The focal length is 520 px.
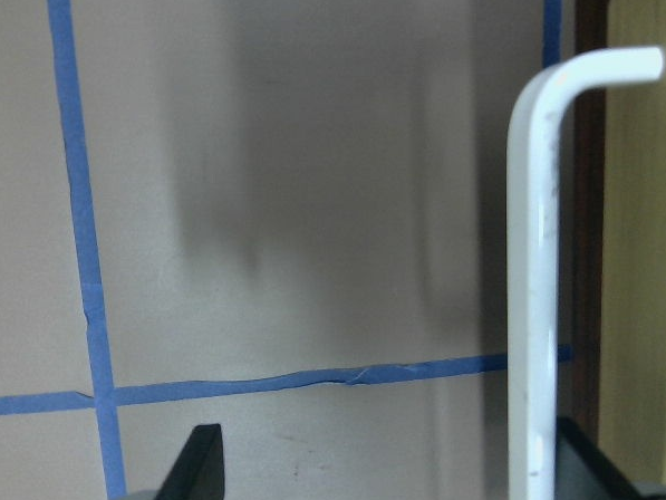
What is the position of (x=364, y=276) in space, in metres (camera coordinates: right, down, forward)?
(0.017, 0.014, 0.280)

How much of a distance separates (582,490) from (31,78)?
27.1cm

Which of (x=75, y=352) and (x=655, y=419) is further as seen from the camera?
(x=75, y=352)

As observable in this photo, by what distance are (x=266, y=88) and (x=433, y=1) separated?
3.78 inches

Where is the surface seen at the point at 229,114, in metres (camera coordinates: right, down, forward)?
(-0.052, -0.067, 0.257)

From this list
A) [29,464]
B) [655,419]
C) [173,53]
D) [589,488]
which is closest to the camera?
[589,488]

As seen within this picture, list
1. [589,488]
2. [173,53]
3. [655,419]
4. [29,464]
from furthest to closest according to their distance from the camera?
[29,464] → [173,53] → [655,419] → [589,488]

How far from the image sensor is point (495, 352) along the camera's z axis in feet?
0.975

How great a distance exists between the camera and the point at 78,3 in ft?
0.789

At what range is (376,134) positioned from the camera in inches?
10.57

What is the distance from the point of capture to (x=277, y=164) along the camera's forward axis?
0.867 ft

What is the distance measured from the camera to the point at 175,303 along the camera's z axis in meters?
0.269

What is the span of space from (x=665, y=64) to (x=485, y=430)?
0.751 ft

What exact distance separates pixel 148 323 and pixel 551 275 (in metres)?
0.207

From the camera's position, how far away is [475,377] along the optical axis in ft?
0.979

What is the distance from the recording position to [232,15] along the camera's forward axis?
250mm

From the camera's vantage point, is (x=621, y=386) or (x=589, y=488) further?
(x=621, y=386)

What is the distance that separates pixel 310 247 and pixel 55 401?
0.505 ft

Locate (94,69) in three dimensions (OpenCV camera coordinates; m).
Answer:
(-0.113, -0.086, 0.246)

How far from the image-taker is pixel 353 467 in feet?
0.974

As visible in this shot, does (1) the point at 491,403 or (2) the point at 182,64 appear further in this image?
(1) the point at 491,403

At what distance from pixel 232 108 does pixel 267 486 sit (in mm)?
206

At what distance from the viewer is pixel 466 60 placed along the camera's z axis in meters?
0.269
